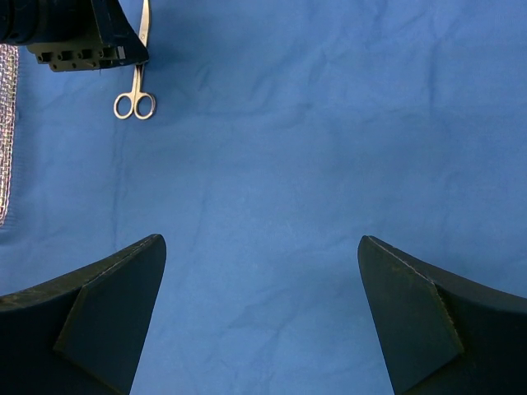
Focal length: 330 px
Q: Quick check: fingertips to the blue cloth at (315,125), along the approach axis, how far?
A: 156 millimeters.
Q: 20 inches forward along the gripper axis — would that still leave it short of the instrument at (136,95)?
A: No.
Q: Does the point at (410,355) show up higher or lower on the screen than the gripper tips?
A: Lower.
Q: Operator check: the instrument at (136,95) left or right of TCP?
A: Left.
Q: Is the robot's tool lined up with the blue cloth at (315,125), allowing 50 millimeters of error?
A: No.
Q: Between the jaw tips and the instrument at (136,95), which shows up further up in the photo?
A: The instrument at (136,95).
